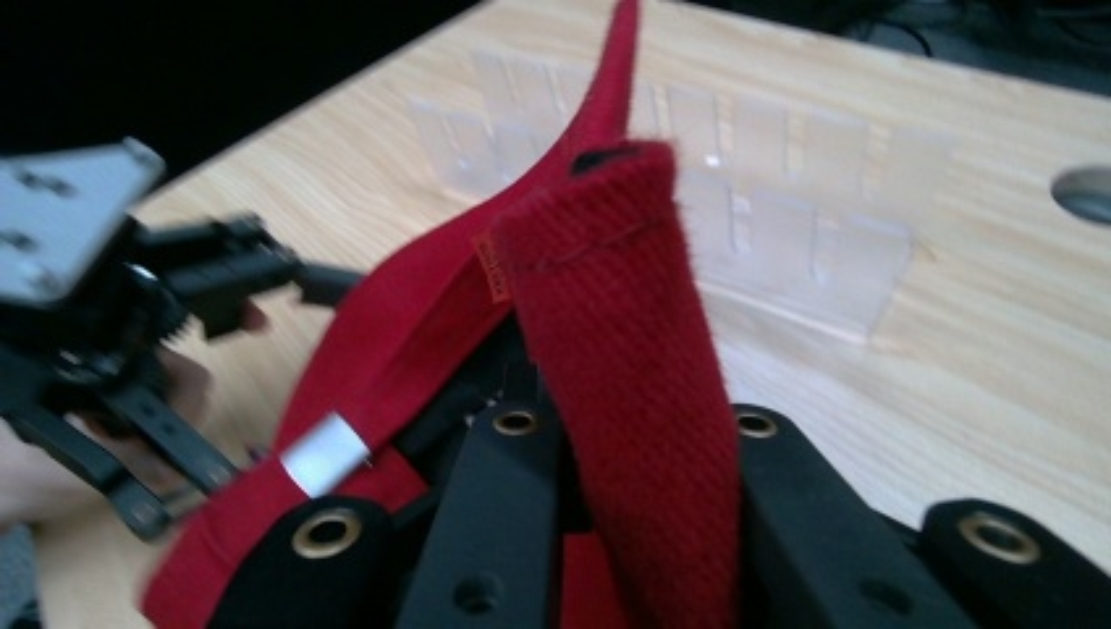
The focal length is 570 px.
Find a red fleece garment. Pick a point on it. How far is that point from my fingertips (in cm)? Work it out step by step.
Where the fingertips would meet: at (599, 347), depth ≈ 11.2 cm
Red fleece garment: at (590, 245), depth ≈ 5.6 cm
Forward = object depth - fingertip depth = 5.6 - 11.2 = -5.6 cm
Right of the fingertips ≈ -0.5 cm
Down from the fingertips ≈ -1.3 cm
Total distance = √(forward² + right² + down²) = √((-5.6)² + (-0.5)² + (-1.3)²) = 5.8 cm
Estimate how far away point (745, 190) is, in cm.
25.1
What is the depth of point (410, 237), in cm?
37.8
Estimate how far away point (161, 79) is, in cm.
59.3
